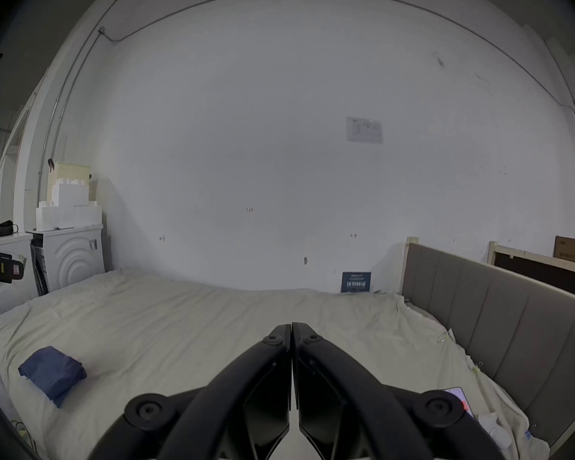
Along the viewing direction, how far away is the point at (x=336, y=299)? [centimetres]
100.5
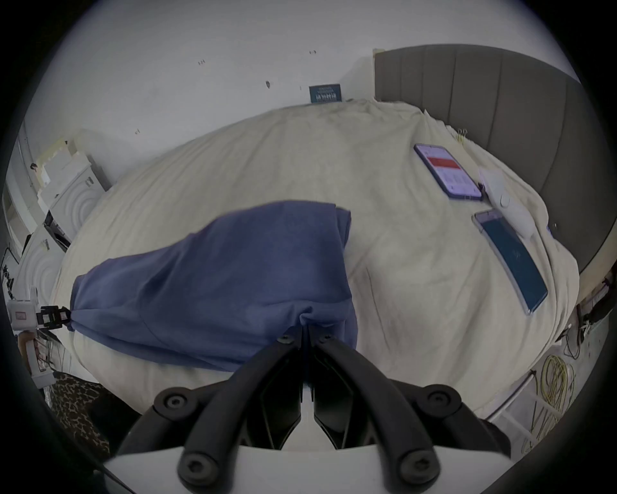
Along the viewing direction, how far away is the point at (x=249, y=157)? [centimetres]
36.4
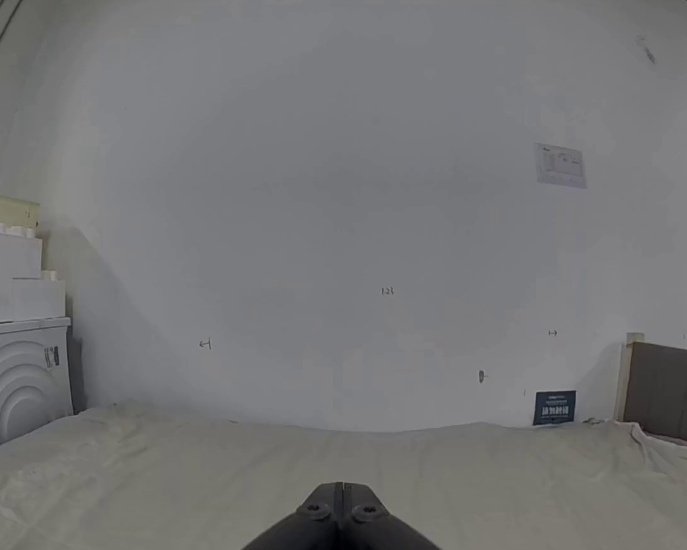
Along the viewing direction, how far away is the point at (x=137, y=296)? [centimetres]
124.8
